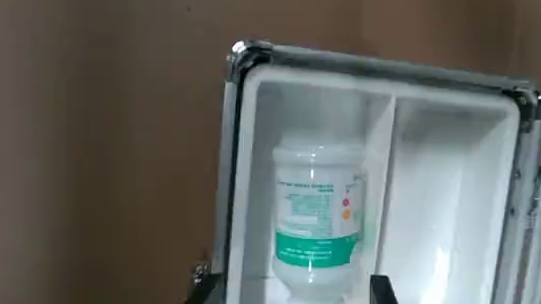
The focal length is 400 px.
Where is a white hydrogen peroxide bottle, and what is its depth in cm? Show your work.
Location: (318, 155)
Opposite edges: (276, 220), (361, 221)
Size in the image = sqrt((361 - 276)**2 + (221 - 220)**2) = 85 px
Physical size ~ 4.1 cm
Distance from the camera = focal length * physical size / size in the image = 400 * 4.1 / 85 = 19.3 cm
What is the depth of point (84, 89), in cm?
26.3
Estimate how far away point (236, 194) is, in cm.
17.9
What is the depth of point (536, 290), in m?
0.208
